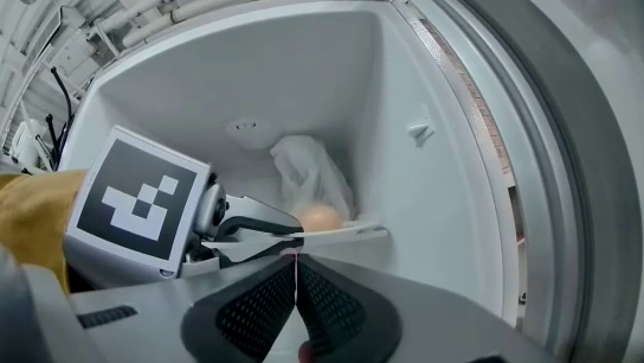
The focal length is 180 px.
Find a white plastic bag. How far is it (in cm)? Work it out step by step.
Position in the image: (313, 178)
Opposite edges: (282, 187), (340, 173)
Size in pixels = √((340 - 282)² + (187 - 173)²) = 60 px
Real size ≈ 12.4 cm
Distance from the camera = focal length × real size / size in pixels = 180 × 12.4 / 60 = 37.2 cm
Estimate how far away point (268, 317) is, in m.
0.073
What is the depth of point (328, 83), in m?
0.242
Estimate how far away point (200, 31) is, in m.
0.163
